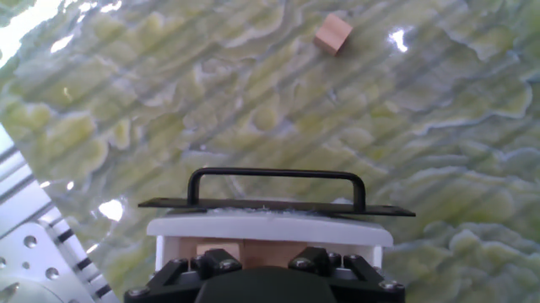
In terms of depth, which comes first from the camera: the black handle or the block seen at (334, 30)?
Options: the block | the black handle
the black handle
What gripper opening do I need for the block seen at (334, 30)?
Options: 9.2 cm | 5.2 cm | 2.9 cm | 16.3 cm
2.9 cm
